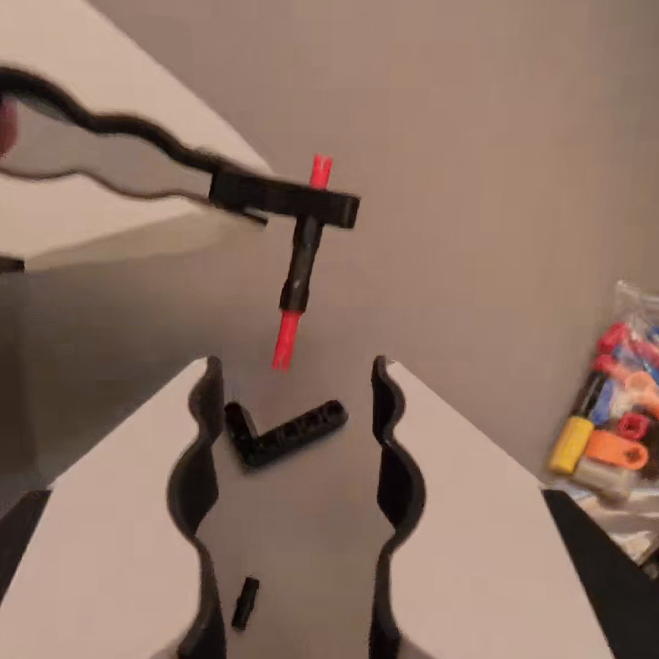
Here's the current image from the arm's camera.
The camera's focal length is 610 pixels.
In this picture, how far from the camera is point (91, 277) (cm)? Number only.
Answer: 25.3
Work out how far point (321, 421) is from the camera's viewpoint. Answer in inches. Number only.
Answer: 7.8
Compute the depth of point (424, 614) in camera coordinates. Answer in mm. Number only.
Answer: 69
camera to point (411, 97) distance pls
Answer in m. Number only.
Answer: 0.248
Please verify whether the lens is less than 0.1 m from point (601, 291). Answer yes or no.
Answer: No
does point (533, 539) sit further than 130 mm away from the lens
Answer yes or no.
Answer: No
